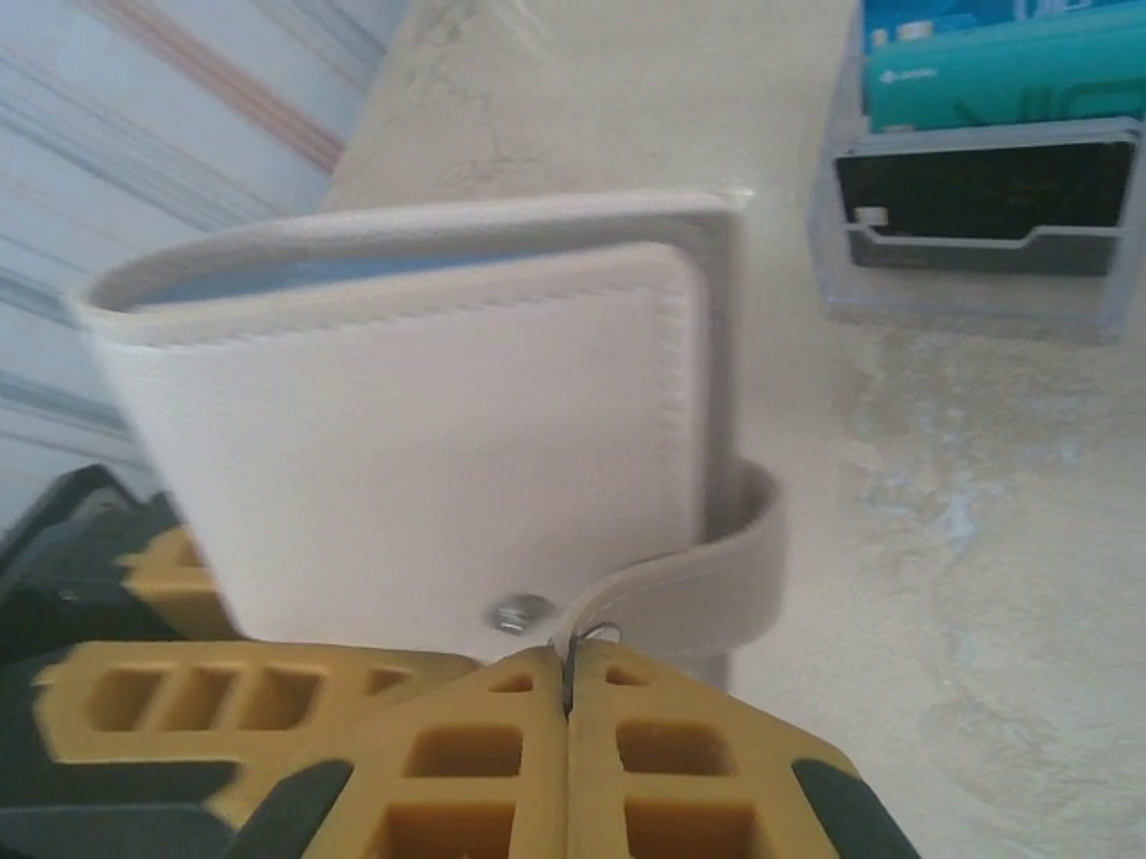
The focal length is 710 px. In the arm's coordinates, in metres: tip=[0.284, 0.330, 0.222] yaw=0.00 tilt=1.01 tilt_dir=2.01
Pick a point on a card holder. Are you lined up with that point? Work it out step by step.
Card holder: pixel (423, 421)
Spot straight below the gripper: (902, 708)
Gap right in the picture ≈ 0.002 m
Gap up in the picture ≈ 0.025 m
Picture right, in the arm's axes = (cos(yaw), sin(yaw)) = (cos(0.00), sin(0.00)) = (1.000, 0.000)
Picture up, in the arm's axes = (-sin(yaw), cos(yaw)) = (0.000, 1.000)
Move = gap right × picture right + gap up × picture up = 0.002 × (1.000, 0.000) + 0.025 × (0.000, 1.000) = (0.002, 0.025) m
Target = tip + move = (0.284, 0.330) + (0.002, 0.025) = (0.286, 0.355) m
Length of the move = √(0.002² + 0.025²) = 0.025 m
Lined up (within 0.02 m)? 0.025 ≥ 0.02, so no
